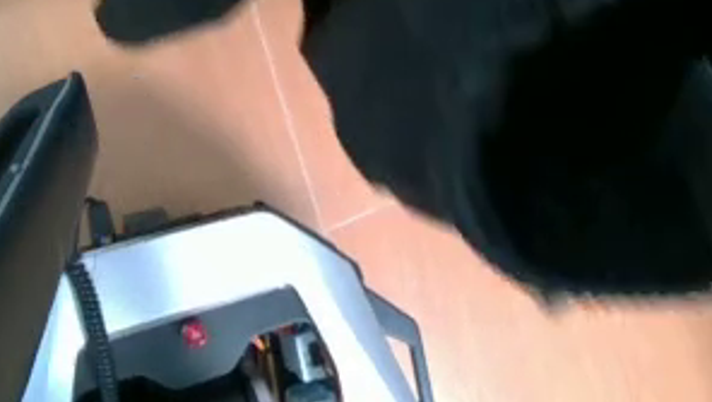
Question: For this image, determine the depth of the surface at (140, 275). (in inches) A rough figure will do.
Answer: About 36 in

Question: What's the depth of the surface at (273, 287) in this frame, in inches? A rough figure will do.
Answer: About 38 in

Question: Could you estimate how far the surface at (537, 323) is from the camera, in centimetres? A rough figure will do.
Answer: About 144 cm

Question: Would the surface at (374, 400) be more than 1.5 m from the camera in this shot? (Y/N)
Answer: N

